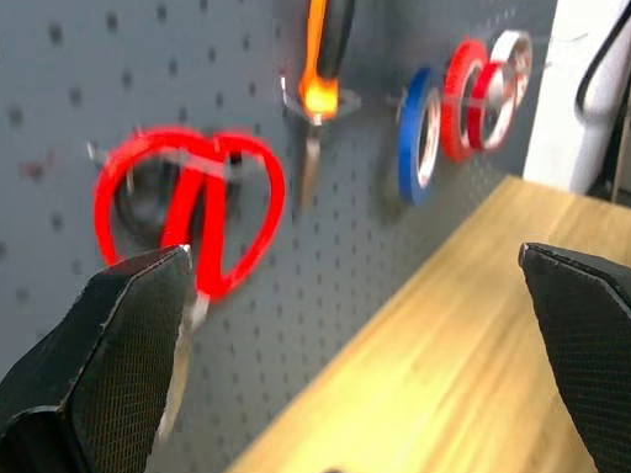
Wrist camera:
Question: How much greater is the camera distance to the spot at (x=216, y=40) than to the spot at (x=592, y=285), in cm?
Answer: About 15.8 centimetres

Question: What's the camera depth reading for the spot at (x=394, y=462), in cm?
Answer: About 37.3 centimetres

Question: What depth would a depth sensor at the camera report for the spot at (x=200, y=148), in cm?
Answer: About 22.3 centimetres

